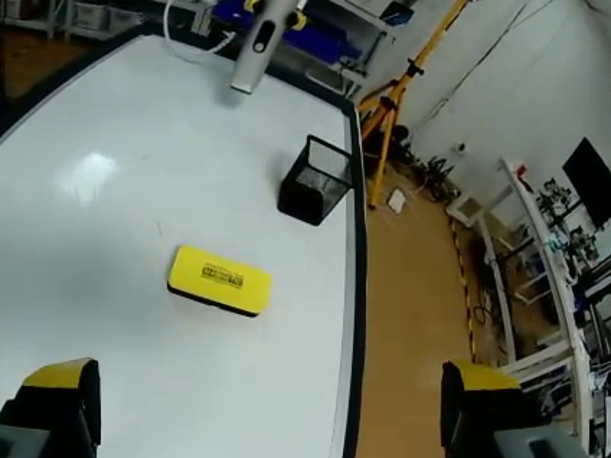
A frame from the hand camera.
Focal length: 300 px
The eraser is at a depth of 31.9 centimetres.
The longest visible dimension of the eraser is 11.3 centimetres.
